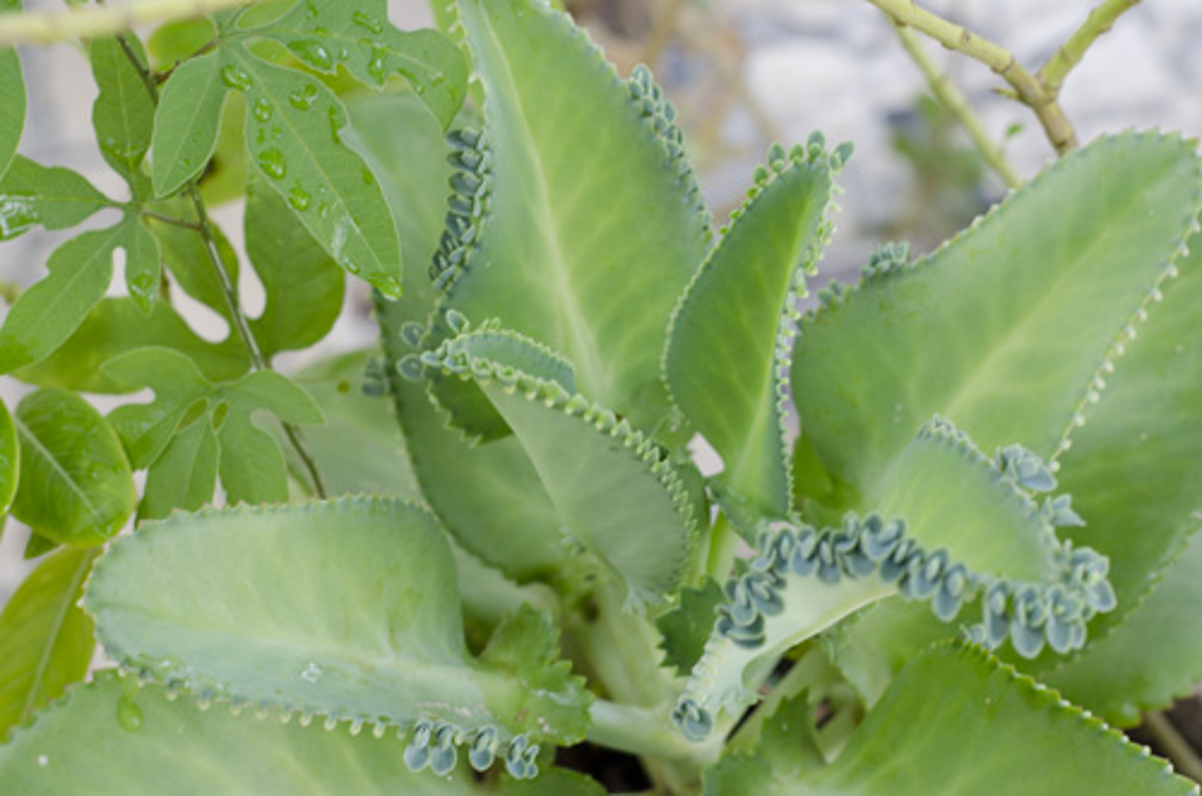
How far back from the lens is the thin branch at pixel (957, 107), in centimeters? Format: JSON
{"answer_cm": 60.4}
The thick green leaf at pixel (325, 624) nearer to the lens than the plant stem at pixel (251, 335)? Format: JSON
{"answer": true}
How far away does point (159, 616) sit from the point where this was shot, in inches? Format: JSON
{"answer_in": 16.9}
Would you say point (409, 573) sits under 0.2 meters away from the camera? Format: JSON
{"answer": false}
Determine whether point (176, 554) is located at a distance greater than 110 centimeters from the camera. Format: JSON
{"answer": false}
